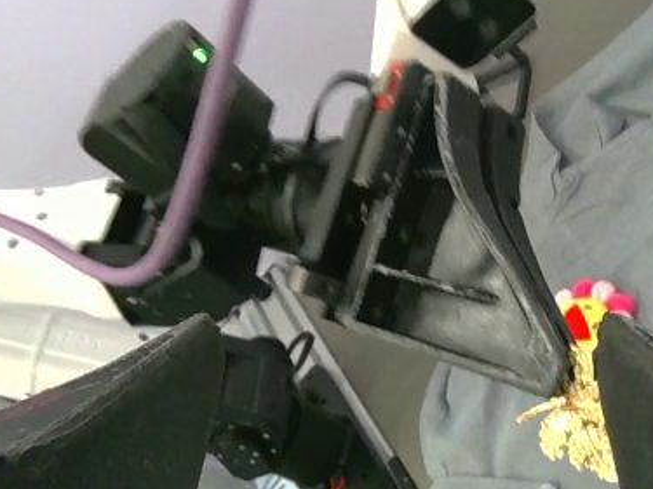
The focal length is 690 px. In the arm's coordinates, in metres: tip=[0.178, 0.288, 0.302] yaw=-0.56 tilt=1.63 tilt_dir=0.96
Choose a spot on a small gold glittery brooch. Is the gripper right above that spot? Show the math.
Small gold glittery brooch: at (582, 422)
Going straight down, the gripper lands at: (593, 459)
Offset right in the picture ≈ 0.001 m
Offset up in the picture ≈ 0.010 m
Picture right, in the arm's axes = (cos(yaw), sin(yaw)) = (cos(-0.56), sin(-0.56)) = (0.847, -0.531)
Picture up, in the arm's axes = (-sin(yaw), cos(yaw)) = (0.531, 0.847)
Move = offset right × picture right + offset up × picture up = 0.001 × (0.847, -0.531) + 0.010 × (0.531, 0.847) = (0.006, 0.008) m
Target = tip + move = (0.178, 0.288) + (0.006, 0.008) = (0.184, 0.296) m
Length of the move = √(0.006² + 0.008²) = 0.010 m
Lined up (within 0.02 m)? 0.010 < 0.02, so yes
